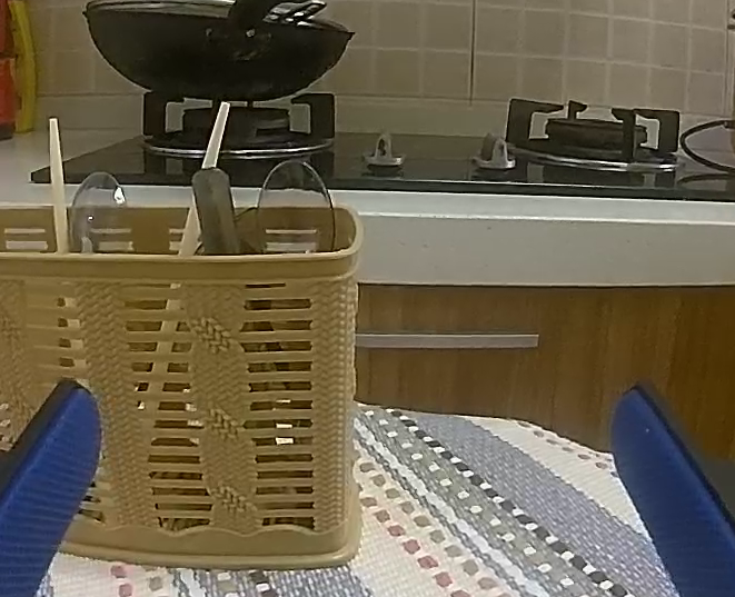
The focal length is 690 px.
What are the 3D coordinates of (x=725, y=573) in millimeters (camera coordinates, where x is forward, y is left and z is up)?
(73, -45, -36)

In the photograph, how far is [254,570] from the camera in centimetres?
28.2

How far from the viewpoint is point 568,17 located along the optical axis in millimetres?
971

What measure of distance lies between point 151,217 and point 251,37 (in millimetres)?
368

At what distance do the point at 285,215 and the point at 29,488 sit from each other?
0.22 meters

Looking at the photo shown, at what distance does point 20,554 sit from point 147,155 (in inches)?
25.23

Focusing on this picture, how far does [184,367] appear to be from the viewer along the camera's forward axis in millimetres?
246

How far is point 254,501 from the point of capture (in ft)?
0.90

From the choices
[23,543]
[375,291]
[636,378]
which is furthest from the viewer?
[636,378]

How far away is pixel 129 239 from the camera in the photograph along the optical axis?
300 millimetres

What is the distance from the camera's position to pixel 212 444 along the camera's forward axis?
0.853 feet

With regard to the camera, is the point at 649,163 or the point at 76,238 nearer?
the point at 76,238

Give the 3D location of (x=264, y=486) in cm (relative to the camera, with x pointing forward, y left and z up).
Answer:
(27.0, 4.2, -7.7)

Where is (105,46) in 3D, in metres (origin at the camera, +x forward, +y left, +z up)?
(0.660, 0.283, 0.265)

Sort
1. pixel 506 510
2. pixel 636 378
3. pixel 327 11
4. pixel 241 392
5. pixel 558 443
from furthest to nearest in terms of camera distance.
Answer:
pixel 327 11
pixel 636 378
pixel 558 443
pixel 506 510
pixel 241 392

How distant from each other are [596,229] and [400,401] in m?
0.20

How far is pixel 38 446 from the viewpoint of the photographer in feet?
0.29

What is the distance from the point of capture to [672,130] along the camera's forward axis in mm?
761

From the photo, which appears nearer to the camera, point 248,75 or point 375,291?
point 375,291

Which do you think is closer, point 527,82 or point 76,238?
point 76,238

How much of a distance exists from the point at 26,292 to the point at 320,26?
509 millimetres

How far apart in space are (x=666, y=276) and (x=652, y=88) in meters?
0.66

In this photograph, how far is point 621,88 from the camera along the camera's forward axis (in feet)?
3.30
